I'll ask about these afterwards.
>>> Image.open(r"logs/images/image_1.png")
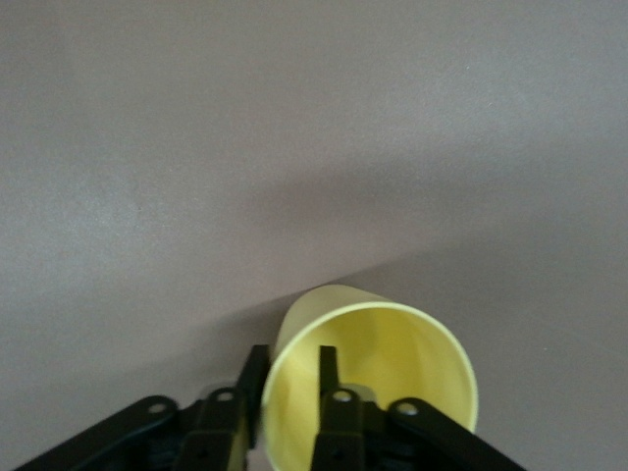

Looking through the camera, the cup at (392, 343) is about 18.6 centimetres away.
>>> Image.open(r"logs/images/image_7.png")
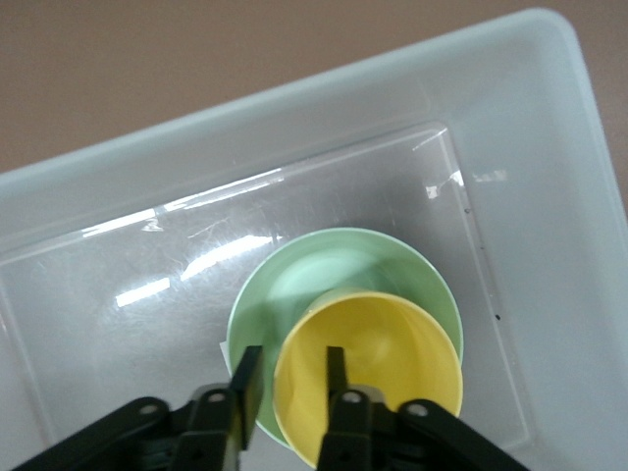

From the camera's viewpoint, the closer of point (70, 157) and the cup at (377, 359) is point (70, 157).
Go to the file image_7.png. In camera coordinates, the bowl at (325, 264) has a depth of 23.8 centimetres.
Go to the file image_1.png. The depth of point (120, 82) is 18.5 centimetres.
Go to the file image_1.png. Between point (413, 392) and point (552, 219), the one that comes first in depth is point (413, 392).
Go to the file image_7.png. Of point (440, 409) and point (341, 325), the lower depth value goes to point (440, 409).
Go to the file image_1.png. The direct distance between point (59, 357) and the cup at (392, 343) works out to 16.9 centimetres.
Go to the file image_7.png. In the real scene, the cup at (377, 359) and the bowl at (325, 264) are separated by 6.4 centimetres, point to point.
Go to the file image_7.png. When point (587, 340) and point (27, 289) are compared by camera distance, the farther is point (27, 289).
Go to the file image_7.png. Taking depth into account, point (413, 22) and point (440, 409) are 22.6 centimetres apart.
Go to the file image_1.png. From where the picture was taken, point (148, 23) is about 18.4 centimetres away.
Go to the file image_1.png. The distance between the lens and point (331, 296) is 16.7 centimetres.
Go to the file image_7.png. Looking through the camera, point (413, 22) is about 23.7 centimetres away.
